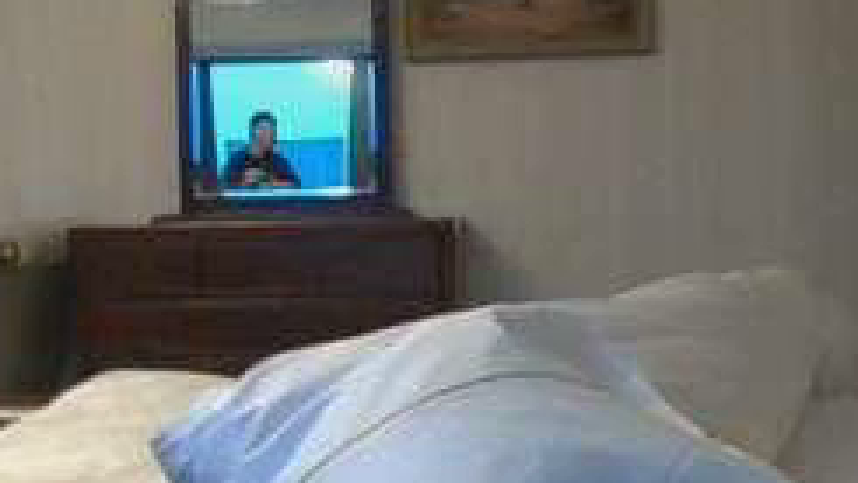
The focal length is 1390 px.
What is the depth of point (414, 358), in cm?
107.0
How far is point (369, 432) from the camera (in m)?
1.027
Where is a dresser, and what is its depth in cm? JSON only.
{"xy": [176, 292], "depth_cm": 397.7}
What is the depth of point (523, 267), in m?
4.342
